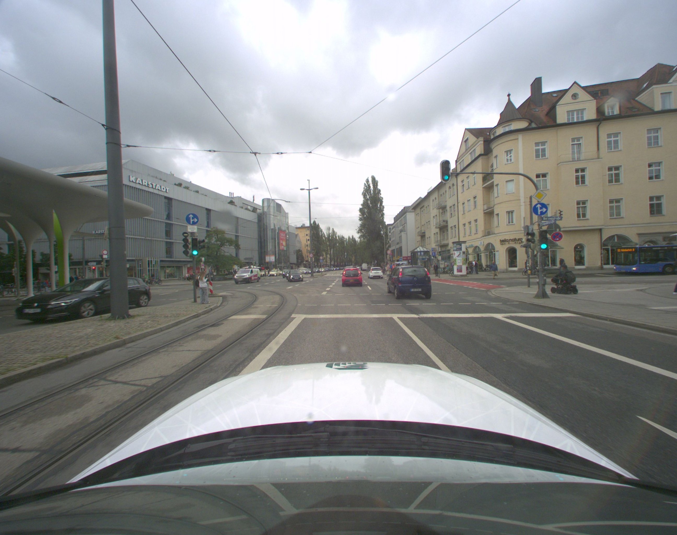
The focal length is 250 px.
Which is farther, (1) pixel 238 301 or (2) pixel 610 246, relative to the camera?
(2) pixel 610 246

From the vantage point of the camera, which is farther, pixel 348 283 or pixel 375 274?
pixel 375 274

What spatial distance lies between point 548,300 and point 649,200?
1458 inches

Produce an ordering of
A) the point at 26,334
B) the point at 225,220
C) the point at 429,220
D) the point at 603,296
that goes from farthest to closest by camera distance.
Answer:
the point at 225,220 → the point at 429,220 → the point at 603,296 → the point at 26,334

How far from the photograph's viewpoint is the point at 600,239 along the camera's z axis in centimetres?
2942

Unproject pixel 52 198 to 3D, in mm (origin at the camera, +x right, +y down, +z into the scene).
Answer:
(-17523, -4017, 15275)

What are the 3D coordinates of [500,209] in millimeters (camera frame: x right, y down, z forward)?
(20265, -7205, 32660)

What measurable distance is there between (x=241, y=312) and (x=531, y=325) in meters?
8.86

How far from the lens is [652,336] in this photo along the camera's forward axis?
5.48 metres

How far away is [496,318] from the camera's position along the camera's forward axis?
7.43 meters

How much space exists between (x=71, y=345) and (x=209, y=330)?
7.80 ft

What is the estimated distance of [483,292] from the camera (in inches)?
554

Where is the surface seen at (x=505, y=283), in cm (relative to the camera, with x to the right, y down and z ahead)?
(1268, 134, 1977)

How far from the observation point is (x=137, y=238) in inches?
1864

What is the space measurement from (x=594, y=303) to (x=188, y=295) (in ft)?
70.3

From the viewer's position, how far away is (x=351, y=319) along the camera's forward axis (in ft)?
24.5

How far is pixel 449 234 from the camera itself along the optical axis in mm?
50419

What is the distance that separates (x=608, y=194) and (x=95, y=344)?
44147 millimetres

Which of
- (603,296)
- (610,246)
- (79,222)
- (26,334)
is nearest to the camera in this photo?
(26,334)

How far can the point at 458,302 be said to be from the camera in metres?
10.8

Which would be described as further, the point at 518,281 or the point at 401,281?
the point at 518,281

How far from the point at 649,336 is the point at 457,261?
2513 centimetres

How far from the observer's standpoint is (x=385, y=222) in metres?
78.3
